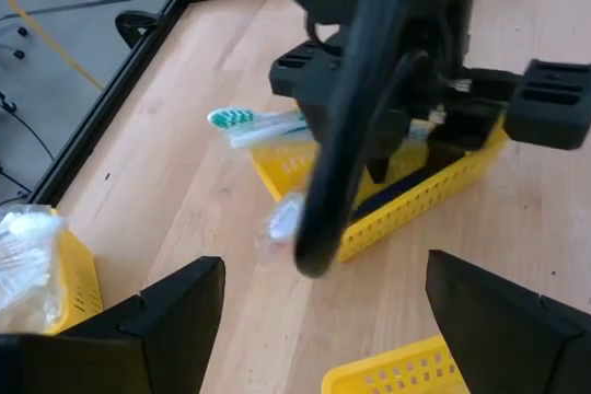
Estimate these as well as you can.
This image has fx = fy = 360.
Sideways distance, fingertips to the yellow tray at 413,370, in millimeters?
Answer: right: 48
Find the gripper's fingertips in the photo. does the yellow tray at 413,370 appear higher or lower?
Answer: lower
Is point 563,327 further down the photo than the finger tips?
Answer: yes
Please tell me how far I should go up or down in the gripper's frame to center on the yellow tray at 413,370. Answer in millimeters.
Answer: down: 78
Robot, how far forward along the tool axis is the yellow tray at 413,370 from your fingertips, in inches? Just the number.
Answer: 1.3
